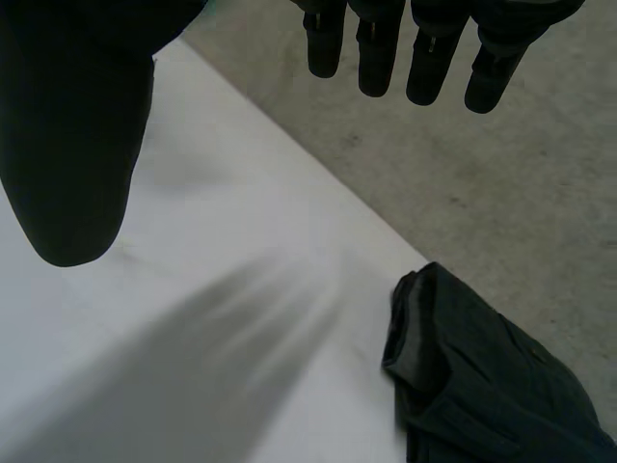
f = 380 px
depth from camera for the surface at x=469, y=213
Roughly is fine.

0.64 metres.

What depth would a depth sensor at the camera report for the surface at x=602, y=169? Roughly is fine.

0.55 metres.

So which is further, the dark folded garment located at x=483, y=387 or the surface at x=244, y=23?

The surface at x=244, y=23.

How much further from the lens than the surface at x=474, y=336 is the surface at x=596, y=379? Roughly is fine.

0.30 metres.

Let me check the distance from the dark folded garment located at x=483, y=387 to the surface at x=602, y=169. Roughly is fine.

0.47 metres.

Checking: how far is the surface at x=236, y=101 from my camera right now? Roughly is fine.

0.66 metres.

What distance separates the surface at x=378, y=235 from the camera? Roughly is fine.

0.60 metres.

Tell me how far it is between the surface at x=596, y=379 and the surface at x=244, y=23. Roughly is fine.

0.87 metres.

